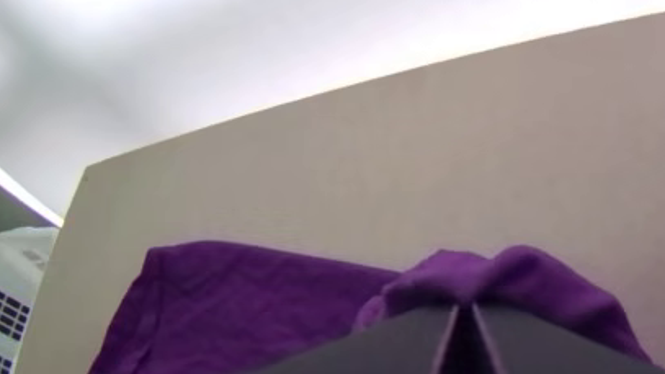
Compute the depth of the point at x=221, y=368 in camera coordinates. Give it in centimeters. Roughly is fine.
44 cm.

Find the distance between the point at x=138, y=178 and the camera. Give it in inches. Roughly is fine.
28 in.

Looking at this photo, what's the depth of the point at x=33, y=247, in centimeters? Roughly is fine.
96 cm.

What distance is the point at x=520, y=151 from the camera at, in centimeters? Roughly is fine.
38 cm.

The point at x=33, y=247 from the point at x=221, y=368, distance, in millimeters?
706 mm.

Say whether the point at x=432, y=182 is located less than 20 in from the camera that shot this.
Yes.

